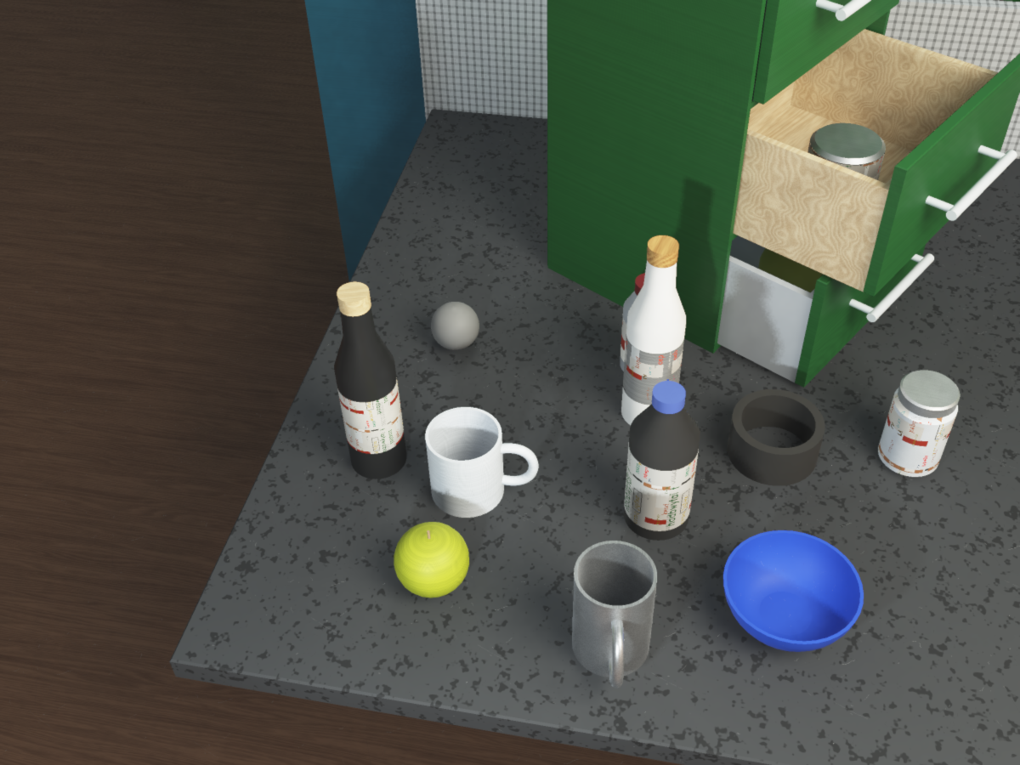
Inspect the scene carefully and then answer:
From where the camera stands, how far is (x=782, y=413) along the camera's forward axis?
1.208 metres

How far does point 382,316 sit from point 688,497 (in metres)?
0.475

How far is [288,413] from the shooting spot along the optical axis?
49.51 inches

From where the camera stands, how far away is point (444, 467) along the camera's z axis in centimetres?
109.9

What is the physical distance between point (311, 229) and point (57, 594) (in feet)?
3.854

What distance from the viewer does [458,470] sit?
1.094m

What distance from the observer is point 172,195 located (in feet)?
9.928

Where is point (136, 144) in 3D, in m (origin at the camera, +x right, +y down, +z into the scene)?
(-1.070, -0.680, 3.211)

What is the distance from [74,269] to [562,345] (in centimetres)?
188.7

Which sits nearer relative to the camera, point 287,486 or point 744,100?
point 744,100

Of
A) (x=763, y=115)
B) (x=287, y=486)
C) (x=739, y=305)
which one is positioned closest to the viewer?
(x=287, y=486)

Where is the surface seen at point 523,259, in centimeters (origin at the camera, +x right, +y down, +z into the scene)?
(1.7, -15.9, 144.7)

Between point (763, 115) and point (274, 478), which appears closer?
point (274, 478)

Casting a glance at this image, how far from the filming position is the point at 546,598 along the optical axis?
1.071m

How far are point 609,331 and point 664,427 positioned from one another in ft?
1.096

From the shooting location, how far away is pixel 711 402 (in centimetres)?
125.4

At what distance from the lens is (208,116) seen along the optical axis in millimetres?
3312

